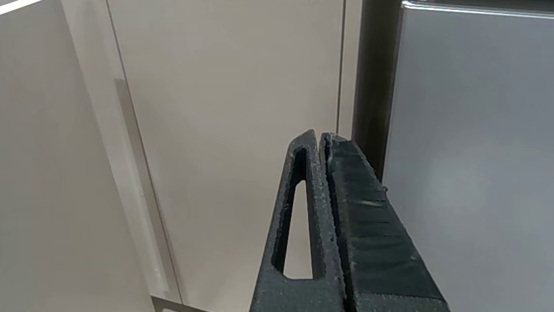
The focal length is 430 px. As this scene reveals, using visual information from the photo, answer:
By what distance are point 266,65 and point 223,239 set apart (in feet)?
1.126

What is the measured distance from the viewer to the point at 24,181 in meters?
0.503

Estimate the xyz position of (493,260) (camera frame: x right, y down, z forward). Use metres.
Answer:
(0.248, 0.120, 0.479)

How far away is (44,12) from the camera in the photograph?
487 millimetres

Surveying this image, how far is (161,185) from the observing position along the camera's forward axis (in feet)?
2.375

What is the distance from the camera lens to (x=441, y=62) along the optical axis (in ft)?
1.274

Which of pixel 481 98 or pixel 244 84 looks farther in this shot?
pixel 244 84

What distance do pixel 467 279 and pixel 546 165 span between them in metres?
0.179

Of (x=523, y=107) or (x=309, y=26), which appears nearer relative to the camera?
(x=523, y=107)

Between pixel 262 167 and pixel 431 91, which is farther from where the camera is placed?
pixel 262 167

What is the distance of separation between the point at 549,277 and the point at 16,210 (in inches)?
24.26

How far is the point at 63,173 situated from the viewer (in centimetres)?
55.8

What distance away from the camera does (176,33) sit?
0.552 meters

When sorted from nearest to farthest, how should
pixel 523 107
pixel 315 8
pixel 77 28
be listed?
1. pixel 523 107
2. pixel 315 8
3. pixel 77 28

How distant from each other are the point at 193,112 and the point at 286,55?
0.562 feet

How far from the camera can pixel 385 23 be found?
474 mm

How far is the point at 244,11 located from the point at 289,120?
0.150 m

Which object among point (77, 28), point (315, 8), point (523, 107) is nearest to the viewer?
point (523, 107)

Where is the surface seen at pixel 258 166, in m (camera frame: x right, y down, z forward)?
(-0.028, 0.016, 0.632)

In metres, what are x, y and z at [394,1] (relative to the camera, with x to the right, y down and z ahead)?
(0.126, -0.165, 0.455)

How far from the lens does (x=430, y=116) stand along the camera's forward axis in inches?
16.50

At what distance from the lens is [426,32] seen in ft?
1.243

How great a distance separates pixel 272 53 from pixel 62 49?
0.829 feet
